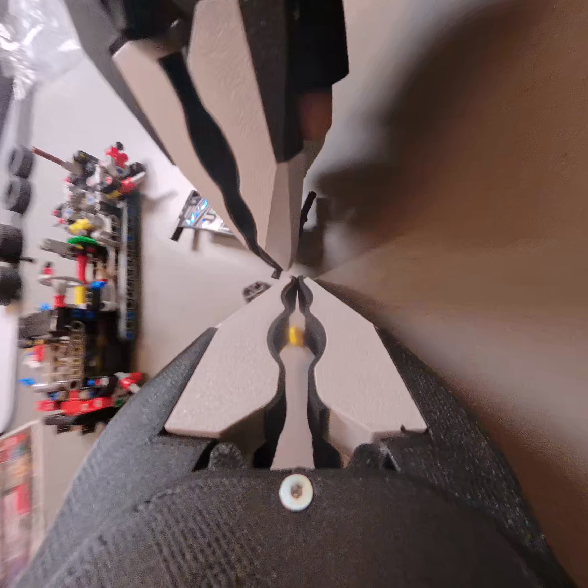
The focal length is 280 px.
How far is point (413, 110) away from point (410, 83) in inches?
0.61

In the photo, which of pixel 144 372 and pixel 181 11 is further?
pixel 144 372

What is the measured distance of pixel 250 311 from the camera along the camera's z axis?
104mm

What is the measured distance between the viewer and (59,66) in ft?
1.13

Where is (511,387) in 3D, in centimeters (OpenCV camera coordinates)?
(9.0, 3.9, 11.0)

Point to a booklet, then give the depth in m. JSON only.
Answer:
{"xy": [3, 473], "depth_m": 0.277}

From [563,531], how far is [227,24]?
19.9cm

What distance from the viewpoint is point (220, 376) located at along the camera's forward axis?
77 mm

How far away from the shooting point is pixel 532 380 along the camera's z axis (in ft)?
0.35

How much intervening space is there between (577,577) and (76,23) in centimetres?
26.3

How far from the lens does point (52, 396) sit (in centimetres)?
21.2

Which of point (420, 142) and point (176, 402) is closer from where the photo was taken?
point (176, 402)

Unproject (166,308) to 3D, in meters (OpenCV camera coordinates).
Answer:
(-0.096, 0.012, 0.209)

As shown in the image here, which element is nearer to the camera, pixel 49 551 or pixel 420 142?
pixel 49 551

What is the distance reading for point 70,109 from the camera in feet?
1.07

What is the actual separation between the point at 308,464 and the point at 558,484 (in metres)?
0.10

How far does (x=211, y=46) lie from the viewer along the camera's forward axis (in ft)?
0.27

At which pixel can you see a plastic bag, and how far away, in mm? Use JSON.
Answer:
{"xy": [24, 47], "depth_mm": 362}

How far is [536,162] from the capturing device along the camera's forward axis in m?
0.12
